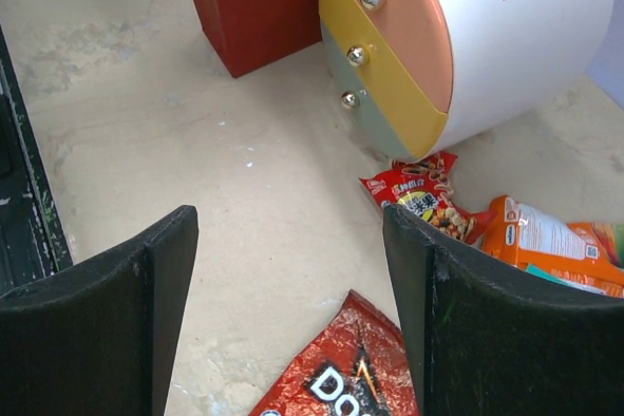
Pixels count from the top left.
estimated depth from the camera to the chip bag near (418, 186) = 44.5 centimeters
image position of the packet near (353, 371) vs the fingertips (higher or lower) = lower
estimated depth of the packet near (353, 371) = 39.9 centimeters
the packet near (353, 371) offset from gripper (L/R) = right: 5.9 centimeters
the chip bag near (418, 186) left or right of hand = right
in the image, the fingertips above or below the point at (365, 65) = below
